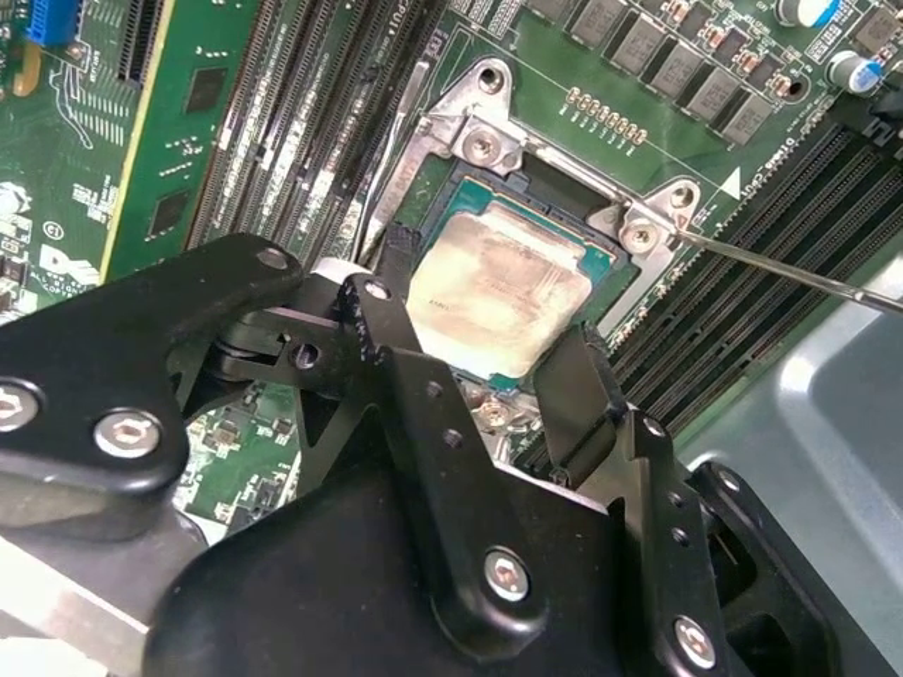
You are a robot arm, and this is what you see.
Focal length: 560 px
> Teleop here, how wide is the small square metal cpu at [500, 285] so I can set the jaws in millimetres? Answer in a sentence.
The true width of the small square metal cpu at [500, 285] is 43mm.
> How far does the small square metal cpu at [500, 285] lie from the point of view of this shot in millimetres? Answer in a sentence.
The small square metal cpu at [500, 285] has a depth from the camera of 146mm.
